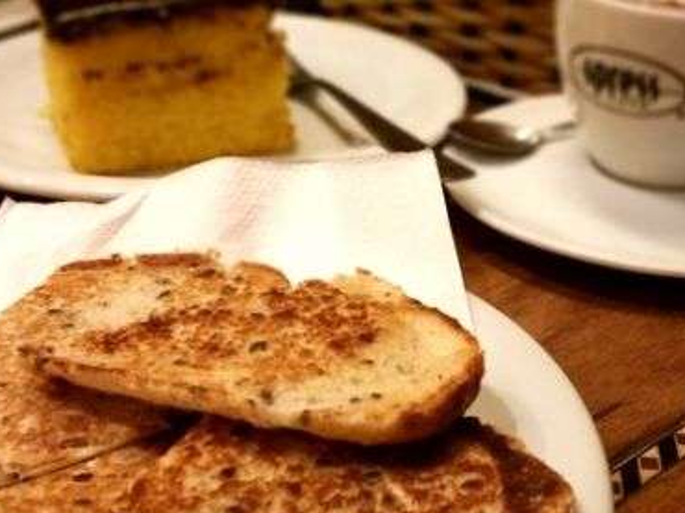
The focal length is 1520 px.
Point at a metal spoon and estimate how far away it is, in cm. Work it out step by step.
Position in the image: (506, 136)
Opposite edges: (448, 136), (569, 136)
Size in pixels = 569 - 448 = 121 px
Physical size ~ 3.8 cm
Distance = focal length * physical size / size in pixels = 1520 * 3.8 / 121 = 47.7 cm
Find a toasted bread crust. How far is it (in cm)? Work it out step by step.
Position in the image: (263, 347)
Opposite edges: (41, 291), (478, 380)
Size in pixels = sqrt((478 - 41)**2 + (380 - 291)**2) = 446 px
Physical size ~ 9.7 cm
Distance = focal length * physical size / size in pixels = 1520 * 9.7 / 446 = 33.1 cm
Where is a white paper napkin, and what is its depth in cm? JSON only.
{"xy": [241, 228], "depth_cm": 38.2}
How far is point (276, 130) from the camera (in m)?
0.482
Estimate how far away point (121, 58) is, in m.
0.462
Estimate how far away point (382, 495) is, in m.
0.303
